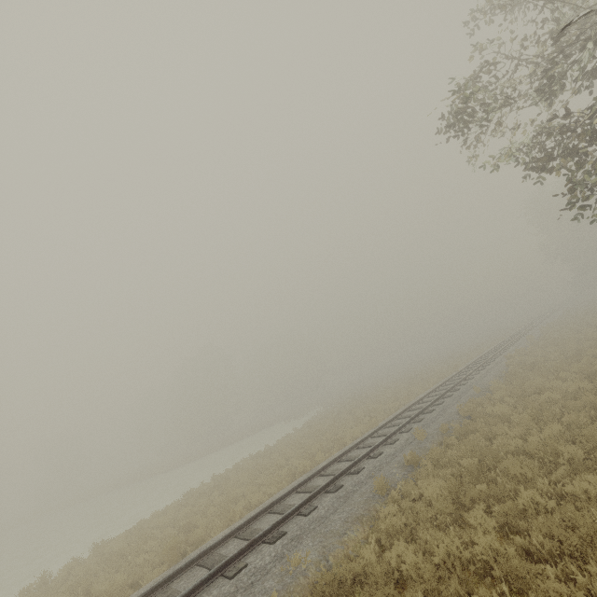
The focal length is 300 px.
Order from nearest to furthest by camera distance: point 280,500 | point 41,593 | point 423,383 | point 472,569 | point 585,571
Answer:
point 585,571, point 472,569, point 280,500, point 41,593, point 423,383

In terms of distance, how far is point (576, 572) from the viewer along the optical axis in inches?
166

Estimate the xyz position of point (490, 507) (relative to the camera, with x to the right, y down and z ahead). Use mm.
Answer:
(4287, 4683, 6676)

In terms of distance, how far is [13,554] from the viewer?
27.7m

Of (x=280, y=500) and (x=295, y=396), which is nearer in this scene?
(x=280, y=500)

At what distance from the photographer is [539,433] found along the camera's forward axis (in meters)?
8.72

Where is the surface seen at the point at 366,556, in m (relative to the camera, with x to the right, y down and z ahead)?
(1.35, 5.14, 5.95)

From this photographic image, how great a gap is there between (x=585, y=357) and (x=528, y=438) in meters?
8.41

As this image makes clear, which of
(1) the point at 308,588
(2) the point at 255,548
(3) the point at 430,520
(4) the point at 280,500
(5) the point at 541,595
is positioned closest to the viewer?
(5) the point at 541,595

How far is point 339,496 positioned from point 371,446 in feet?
13.3

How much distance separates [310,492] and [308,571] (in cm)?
380

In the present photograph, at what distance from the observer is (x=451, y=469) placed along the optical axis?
28.2ft

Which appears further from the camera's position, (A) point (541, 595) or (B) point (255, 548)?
(B) point (255, 548)

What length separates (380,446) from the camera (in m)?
11.9

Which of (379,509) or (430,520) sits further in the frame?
(379,509)

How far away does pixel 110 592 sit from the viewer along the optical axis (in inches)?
343

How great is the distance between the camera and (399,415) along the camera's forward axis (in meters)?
15.9
